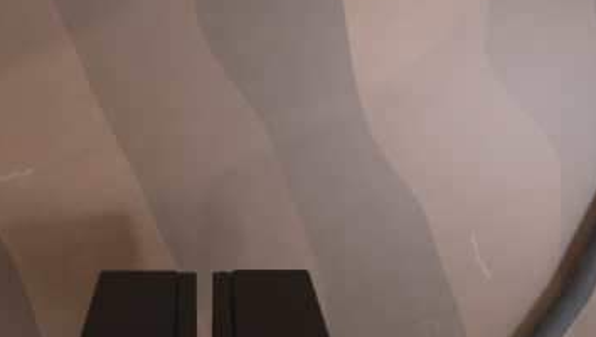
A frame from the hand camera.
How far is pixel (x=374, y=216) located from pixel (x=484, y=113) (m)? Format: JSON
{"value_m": 0.022}

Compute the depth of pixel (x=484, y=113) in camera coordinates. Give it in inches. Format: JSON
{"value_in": 5.8}

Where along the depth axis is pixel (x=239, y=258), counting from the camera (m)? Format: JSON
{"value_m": 0.136}

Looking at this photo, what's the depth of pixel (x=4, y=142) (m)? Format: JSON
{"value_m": 0.121}

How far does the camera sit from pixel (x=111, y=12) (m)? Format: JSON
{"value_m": 0.123}

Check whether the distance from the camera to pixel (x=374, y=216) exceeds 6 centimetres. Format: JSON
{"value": true}

